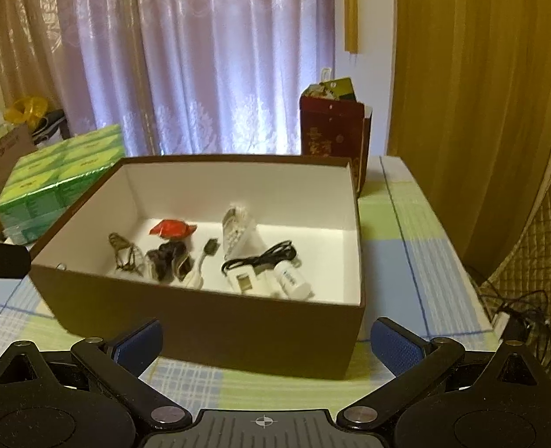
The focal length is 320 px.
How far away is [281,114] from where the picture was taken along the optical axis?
1433 millimetres

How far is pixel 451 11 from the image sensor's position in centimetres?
48.4

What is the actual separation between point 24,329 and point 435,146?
0.827 metres

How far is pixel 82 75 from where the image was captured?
126.1 cm

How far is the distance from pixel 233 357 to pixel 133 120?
1414 millimetres

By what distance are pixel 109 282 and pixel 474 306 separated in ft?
1.311

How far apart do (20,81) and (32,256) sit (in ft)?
5.651

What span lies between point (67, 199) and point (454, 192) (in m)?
0.827

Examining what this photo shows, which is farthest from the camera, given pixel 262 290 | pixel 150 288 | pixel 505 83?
pixel 505 83

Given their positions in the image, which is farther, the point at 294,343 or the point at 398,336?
the point at 294,343

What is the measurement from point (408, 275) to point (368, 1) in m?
0.676

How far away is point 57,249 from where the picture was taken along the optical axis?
0.318m

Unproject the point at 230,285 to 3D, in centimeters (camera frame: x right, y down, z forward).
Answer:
(-5.3, 7.2, 38.2)

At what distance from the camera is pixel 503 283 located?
74.6 centimetres

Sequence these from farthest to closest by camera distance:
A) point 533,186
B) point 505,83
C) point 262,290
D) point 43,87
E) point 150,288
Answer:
point 43,87, point 533,186, point 505,83, point 262,290, point 150,288

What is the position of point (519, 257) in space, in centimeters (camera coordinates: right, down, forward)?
(64.9, 8.0, 69.6)

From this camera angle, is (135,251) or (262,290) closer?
(262,290)

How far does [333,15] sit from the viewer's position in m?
1.149

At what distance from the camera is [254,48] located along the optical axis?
1.263 metres

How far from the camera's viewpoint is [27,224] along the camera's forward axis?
445mm

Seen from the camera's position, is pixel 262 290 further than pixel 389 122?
No

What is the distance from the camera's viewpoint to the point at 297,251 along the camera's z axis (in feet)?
1.437

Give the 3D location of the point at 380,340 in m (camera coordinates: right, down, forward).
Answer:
(0.041, 0.044, 0.116)
